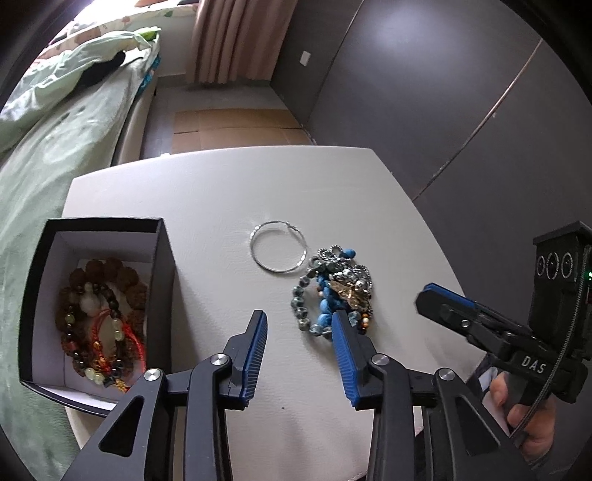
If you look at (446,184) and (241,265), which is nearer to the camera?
(241,265)

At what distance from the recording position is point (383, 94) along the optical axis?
2.016 ft

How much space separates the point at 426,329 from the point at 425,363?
37mm

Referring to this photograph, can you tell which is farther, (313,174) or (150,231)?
(313,174)

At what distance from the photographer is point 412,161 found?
24.05 inches

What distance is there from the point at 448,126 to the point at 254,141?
2.666ft

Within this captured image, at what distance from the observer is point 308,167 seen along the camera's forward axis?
0.868ft

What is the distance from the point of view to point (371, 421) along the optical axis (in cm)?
14.5

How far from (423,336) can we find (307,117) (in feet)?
3.917

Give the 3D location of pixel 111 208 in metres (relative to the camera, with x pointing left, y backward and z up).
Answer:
(0.181, -0.162, 0.048)

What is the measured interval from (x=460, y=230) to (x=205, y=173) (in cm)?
63.0

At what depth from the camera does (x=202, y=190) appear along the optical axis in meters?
0.204

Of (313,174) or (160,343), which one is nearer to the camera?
(160,343)

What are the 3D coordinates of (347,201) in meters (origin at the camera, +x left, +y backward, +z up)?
(-0.058, -0.255, 0.064)

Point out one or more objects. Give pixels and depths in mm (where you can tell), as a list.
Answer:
- grey wardrobe wall (444,93): 420 mm
- silver hoop (278,252)
- green quilt (48,155)
- white table (222,192): 210 mm
- black box (100,315)

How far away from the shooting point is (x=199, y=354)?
0.457 feet

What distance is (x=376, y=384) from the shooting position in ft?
0.220

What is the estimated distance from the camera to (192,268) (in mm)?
168
